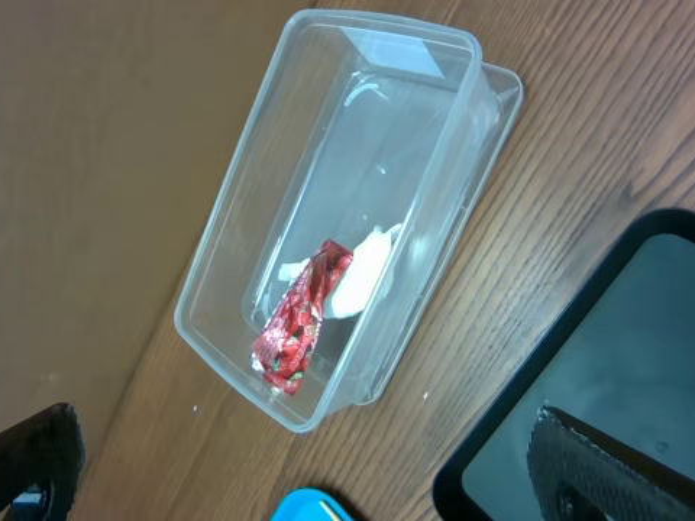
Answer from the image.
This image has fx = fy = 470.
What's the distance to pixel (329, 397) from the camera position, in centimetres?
approx. 35.0 centimetres

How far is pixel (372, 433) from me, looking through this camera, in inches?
approx. 17.2 inches

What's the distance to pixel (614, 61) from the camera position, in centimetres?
approx. 36.7 centimetres

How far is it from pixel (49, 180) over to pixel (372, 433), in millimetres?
approx. 379 millimetres

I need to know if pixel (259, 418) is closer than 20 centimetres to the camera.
no

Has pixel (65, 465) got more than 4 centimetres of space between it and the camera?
yes

